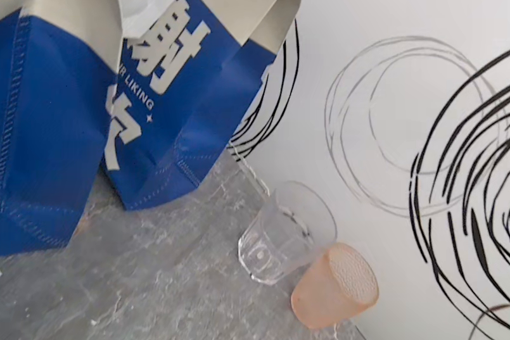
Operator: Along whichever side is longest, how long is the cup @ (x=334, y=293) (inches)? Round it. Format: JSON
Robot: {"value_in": 4}
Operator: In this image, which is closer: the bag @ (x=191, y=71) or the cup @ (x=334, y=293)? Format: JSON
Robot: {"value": "bag"}
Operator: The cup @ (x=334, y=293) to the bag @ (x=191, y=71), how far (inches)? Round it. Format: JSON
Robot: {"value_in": 10}
